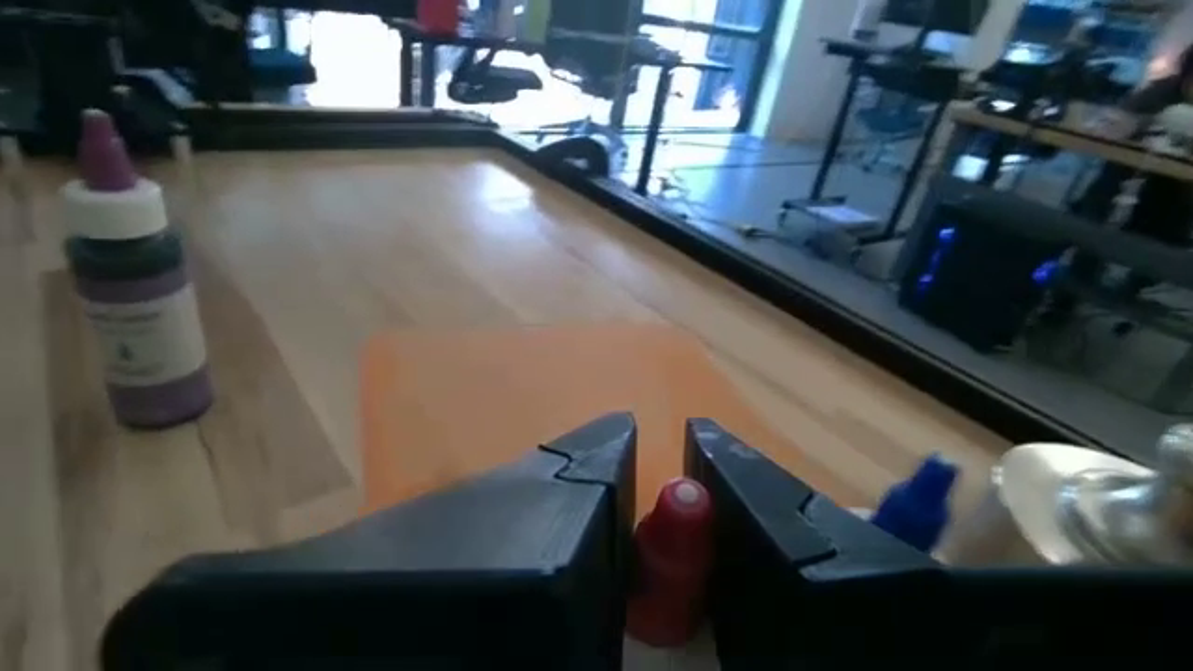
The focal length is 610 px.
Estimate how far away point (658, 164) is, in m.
3.889
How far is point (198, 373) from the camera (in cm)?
25.1
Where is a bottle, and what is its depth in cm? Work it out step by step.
Position in the image: (135, 289)
Opposite edges: (84, 115), (175, 424)
Size in the image = √((175 − 84)² + (424 − 115)²) = 322 px
True size ≈ 11.9 cm
Distance = focal length × true size / size in the image = 610 × 11.9 / 322 = 22.5 cm
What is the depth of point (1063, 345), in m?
2.813
